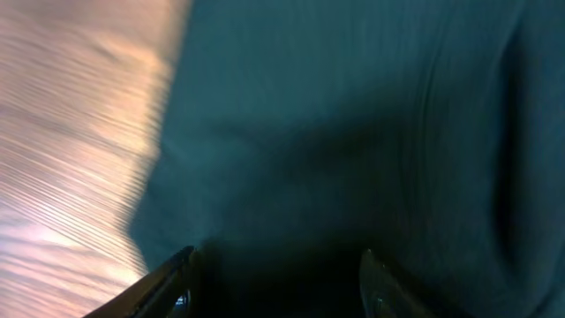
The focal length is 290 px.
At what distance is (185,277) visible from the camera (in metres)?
0.08

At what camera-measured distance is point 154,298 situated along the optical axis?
0.06m

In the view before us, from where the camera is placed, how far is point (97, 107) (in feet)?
0.42

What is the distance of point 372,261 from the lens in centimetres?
8.4
